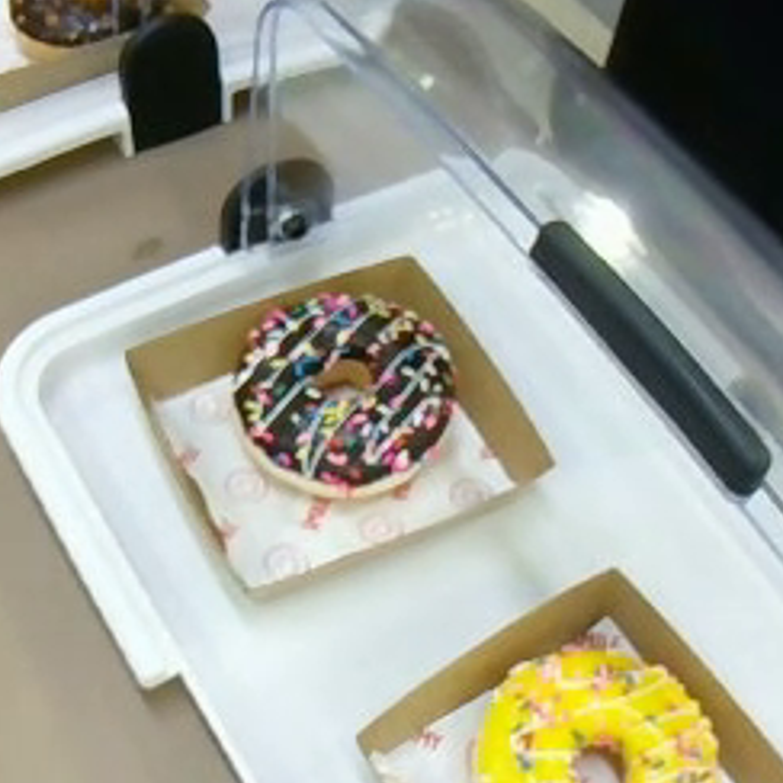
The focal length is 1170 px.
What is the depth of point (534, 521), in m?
0.492
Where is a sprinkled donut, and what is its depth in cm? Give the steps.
Pixel: (344, 383)
Edges: (235, 394), (454, 394)
Apparent size = 454 - 235 = 219 px
True size ≈ 9.0 cm
Distance from the camera = focal length · true size / apparent size = 1170 · 9.0 / 219 = 48.1 cm
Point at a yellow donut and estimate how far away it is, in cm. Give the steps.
Pixel: (572, 704)
Edges: (476, 771), (717, 771)
Apparent size = 717 - 476 = 241 px
True size ≈ 9.0 cm
Distance from the camera = focal length · true size / apparent size = 1170 · 9.0 / 241 = 43.7 cm
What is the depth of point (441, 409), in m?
0.478
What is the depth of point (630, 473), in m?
0.508
